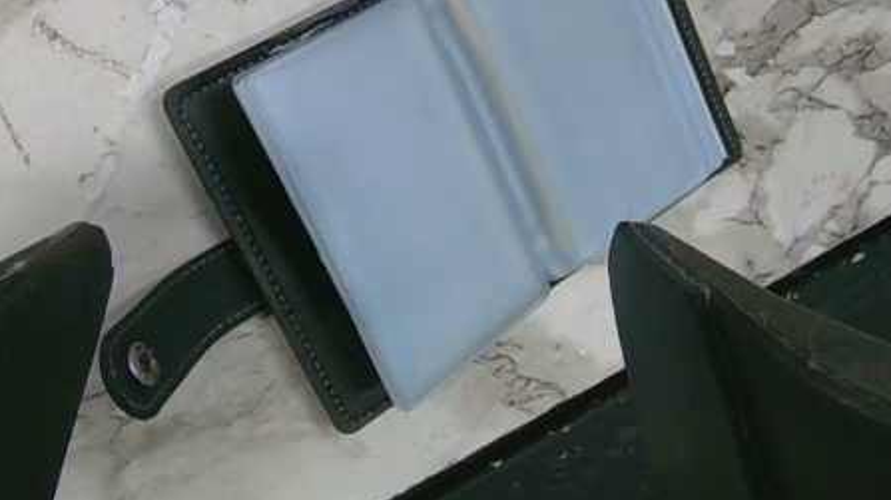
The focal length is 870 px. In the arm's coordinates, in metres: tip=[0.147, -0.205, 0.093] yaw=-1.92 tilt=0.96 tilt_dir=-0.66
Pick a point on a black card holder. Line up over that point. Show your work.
Black card holder: at (258, 273)
Where the gripper would land: (256, 215)
Gap right in the image: about 0.001 m
Gap up in the image: about -0.015 m
Image right, in the arm's axes = (cos(yaw), sin(yaw)) = (cos(-1.92), sin(-1.92)) = (-0.342, -0.940)
Image up, in the arm's axes = (-sin(yaw), cos(yaw)) = (0.940, -0.342)
Move = gap right * image right + gap up * image up = 0.001 * (-0.342, -0.940) + (-0.015) * (0.940, -0.342) = (-0.014, 0.004) m
Goal = tip + move = (0.147, -0.205) + (-0.014, 0.004) = (0.133, -0.201) m
Distance to move = sqrt((-0.014)^2 + 0.004^2) = 0.015 m
Lined up before moving (within 0.02 m)? 0.015 < 0.02, so yes
